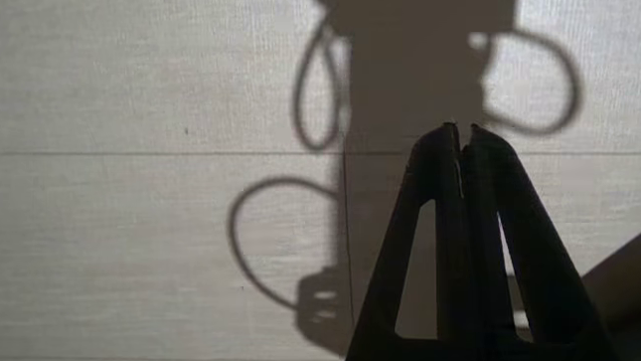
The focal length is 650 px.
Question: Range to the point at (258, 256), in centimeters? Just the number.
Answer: 55.0

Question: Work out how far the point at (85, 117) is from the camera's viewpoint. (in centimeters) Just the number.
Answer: 52.0

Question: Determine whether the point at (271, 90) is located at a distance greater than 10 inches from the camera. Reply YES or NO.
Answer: YES.

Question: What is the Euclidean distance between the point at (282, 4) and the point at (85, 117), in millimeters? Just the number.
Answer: 179

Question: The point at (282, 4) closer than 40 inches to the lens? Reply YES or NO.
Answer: YES.

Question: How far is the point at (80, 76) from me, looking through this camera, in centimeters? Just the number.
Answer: 50.7

